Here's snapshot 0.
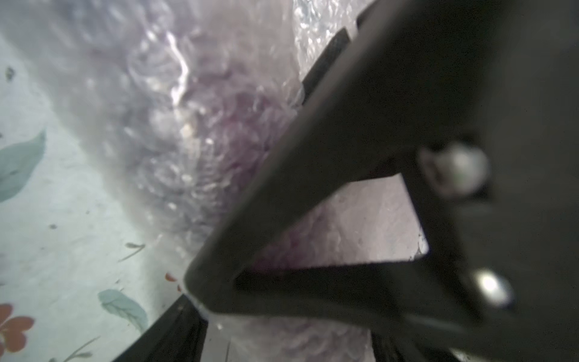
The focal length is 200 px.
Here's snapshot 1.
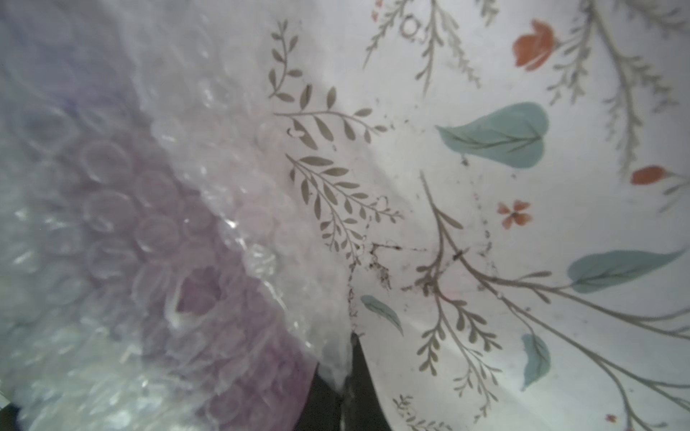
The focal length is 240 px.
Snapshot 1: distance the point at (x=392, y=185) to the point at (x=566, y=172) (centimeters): 5.7
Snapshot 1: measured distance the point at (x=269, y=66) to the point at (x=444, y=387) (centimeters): 15.0
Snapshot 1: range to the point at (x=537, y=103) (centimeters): 7.6
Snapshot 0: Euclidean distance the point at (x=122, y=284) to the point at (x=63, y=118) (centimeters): 6.9
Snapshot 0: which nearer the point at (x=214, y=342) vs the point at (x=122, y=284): point at (x=122, y=284)
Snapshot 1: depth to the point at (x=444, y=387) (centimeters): 11.3
